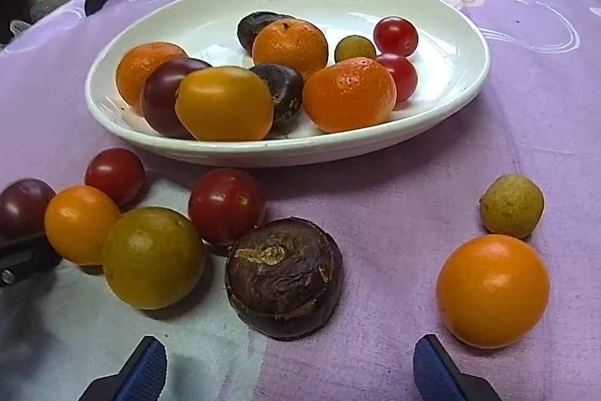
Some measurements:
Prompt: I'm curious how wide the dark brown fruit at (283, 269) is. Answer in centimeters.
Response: 3.9 cm

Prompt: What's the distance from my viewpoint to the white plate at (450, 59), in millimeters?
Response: 206 mm

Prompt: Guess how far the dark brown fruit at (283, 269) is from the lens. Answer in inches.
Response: 4.7 in

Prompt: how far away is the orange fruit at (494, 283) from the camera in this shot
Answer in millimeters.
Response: 99 mm

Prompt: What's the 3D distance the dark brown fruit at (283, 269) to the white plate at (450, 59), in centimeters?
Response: 18.4 cm

